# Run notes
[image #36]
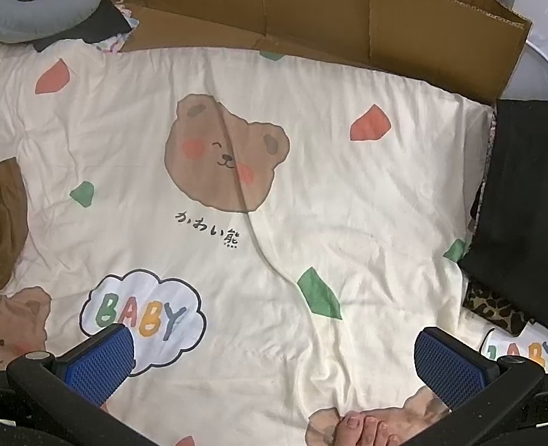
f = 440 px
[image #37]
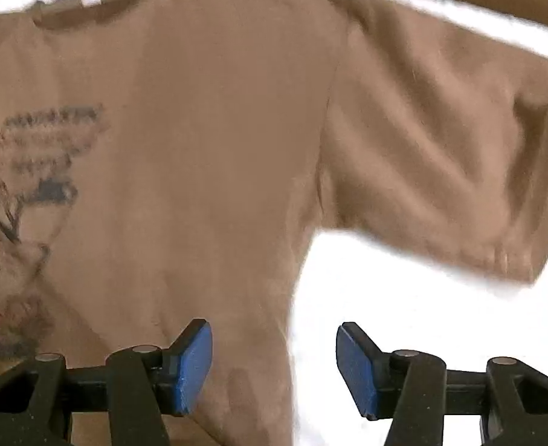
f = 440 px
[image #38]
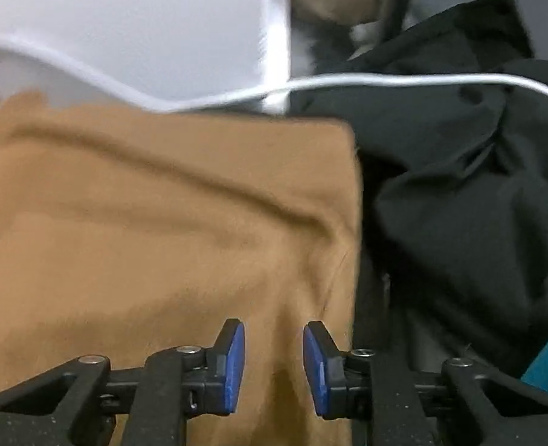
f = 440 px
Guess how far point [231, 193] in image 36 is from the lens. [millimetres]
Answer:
Approximately 659 millimeters
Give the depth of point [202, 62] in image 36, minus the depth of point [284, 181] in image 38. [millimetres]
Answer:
536 millimeters
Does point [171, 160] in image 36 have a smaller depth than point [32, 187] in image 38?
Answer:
No
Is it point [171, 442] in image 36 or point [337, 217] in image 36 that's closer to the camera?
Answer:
Point [171, 442] in image 36
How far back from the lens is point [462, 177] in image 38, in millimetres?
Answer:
Approximately 282 millimeters
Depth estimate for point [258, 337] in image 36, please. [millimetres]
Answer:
Approximately 558 millimeters
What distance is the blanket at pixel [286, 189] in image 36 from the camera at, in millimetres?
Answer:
Approximately 651 millimeters
